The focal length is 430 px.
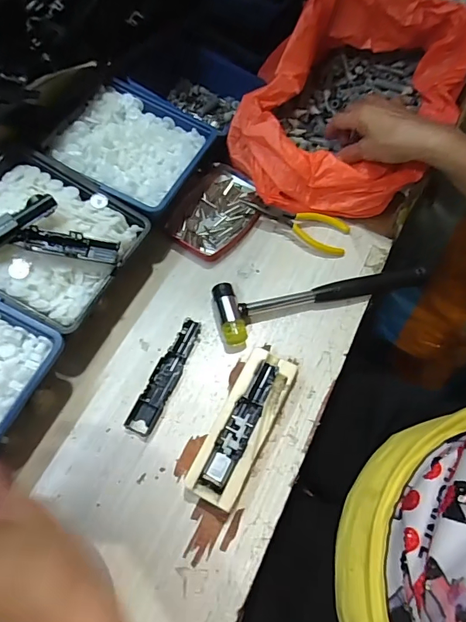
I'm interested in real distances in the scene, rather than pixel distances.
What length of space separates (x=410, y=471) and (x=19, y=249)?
0.411m

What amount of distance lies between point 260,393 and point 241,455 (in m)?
0.057

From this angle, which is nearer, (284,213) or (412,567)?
(412,567)

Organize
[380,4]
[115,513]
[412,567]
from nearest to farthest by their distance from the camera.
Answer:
1. [412,567]
2. [115,513]
3. [380,4]

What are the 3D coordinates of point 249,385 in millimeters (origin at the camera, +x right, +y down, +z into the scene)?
(15, 67, 389)

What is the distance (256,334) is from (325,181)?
18.7 cm

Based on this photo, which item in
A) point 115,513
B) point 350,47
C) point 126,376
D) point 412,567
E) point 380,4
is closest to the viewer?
point 412,567

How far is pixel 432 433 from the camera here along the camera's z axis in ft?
1.408

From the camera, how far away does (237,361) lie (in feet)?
1.378

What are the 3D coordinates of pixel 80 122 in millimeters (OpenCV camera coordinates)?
(-163, -202, 452)

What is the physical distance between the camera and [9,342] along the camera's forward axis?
355 mm

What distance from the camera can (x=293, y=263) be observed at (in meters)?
0.478

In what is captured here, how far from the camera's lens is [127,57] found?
0.549 meters

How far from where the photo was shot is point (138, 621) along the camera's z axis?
32.0 centimetres

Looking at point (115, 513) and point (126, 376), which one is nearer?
point (115, 513)

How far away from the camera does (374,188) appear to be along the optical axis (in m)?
0.476

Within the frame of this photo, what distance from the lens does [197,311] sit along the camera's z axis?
44.2cm

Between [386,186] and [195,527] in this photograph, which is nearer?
[195,527]

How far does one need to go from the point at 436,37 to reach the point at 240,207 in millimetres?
288

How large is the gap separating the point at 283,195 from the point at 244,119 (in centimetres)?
9.3

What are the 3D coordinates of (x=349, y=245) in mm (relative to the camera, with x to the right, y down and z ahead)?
(133, -75, 491)

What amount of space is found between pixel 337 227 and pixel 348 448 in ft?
0.895

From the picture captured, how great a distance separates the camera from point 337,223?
0.498 m
